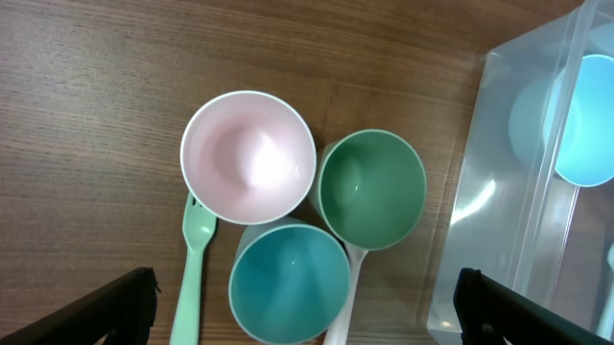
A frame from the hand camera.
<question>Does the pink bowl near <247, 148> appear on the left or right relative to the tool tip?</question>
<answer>left</answer>
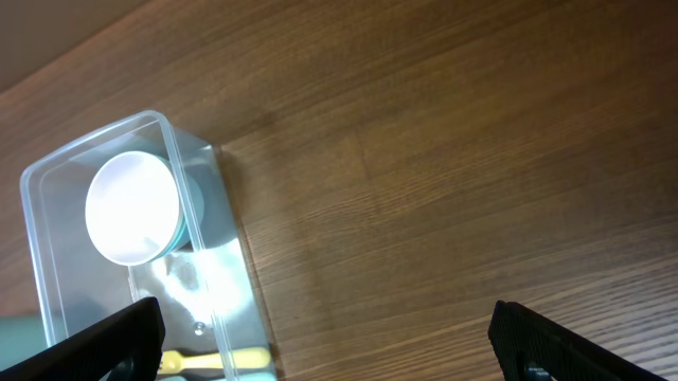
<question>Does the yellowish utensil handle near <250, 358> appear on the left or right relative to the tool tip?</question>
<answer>left</answer>
